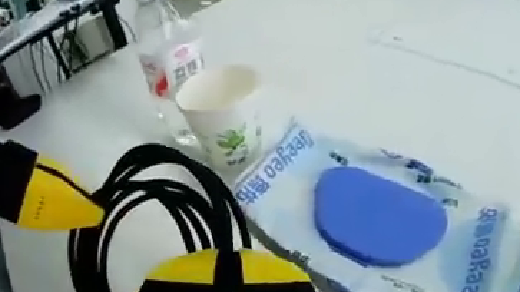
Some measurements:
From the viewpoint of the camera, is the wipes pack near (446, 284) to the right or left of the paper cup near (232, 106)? right
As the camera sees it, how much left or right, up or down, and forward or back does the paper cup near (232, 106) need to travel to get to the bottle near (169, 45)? left by 5.4 cm / up by 5.6 cm / forward by 3.2 cm
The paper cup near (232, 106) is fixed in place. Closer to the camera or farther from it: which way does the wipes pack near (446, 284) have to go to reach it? farther
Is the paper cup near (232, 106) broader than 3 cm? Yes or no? yes
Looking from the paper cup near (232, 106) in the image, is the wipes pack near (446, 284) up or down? down
